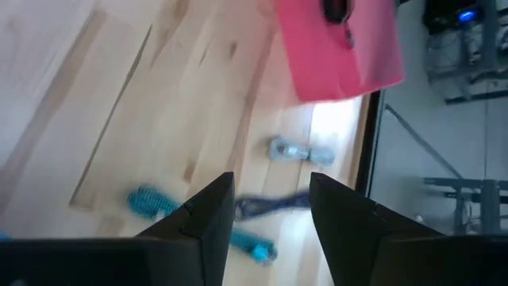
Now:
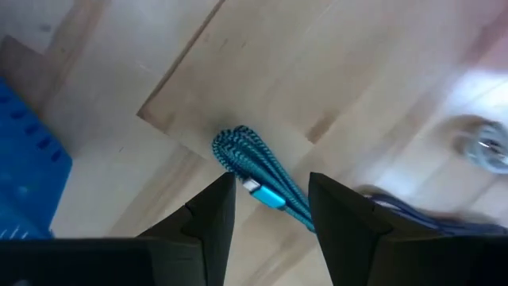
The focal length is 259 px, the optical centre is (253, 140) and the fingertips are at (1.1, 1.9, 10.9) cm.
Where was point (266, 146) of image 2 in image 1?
[163, 193]
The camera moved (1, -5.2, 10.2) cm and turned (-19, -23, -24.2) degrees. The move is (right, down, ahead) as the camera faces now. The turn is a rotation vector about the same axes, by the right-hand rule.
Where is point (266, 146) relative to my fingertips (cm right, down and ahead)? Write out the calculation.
Match in image 1: (163, 193)
Lens distortion: small
Corrected for the turn = (163, 193) rotated by (19, 23, 24.2) degrees = (273, 89)
Shift in y = 89 − 146 = -57 px
Pixels from centre = 89 − 140 = -51 px
Depth = (focal length × move down − pixels from centre × move ahead) / shift = (259 × (-5.2) − (-51) × 10.2) / (-57) = (-1346.8 − (-520.2)) / (-57) = -826.6 / (-57) = 14.5 cm
Right of the camera = (x − centre x) × depth / focal length = (266 − 253) × 14.5 / 259 = 0.7 cm
Down from the camera = (y − centre y) × depth / focal length = (146 − 140) × 14.5 / 259 = 0.3 cm
Offset = (right, down, depth) − fingertips = (0.7, 0.3, 14.5) − (1.1, 1.9, 10.9) = (-0.4, -1.6, 3.6) cm
Between the fingers? no
